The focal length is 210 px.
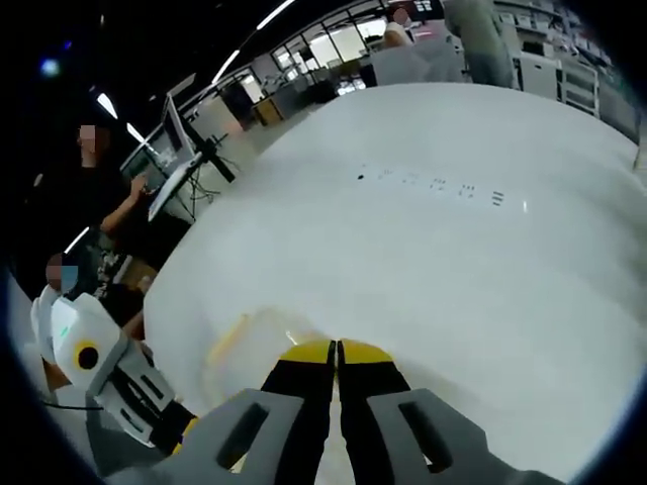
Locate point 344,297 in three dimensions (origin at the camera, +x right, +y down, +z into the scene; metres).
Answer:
(0.013, 0.054, 0.221)

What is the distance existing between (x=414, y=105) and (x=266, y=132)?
4410 millimetres

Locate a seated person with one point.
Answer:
(110, 201)

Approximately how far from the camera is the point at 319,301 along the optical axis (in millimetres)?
230

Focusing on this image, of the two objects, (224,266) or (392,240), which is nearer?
(392,240)

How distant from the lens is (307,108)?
405.2 centimetres

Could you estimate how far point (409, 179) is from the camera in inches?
11.24

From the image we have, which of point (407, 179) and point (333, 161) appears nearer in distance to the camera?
point (407, 179)

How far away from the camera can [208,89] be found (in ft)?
12.235

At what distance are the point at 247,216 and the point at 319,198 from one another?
180 millimetres

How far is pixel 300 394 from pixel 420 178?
0.972 ft

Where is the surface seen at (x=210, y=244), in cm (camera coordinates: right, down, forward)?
(-27.8, -0.4, 43.5)

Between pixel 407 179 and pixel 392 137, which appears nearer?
pixel 407 179

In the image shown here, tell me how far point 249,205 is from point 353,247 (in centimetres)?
30.7

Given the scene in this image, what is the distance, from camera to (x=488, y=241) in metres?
0.181

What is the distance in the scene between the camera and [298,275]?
266mm

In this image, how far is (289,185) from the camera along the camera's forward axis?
1.392 feet

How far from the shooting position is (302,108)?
167.71 inches
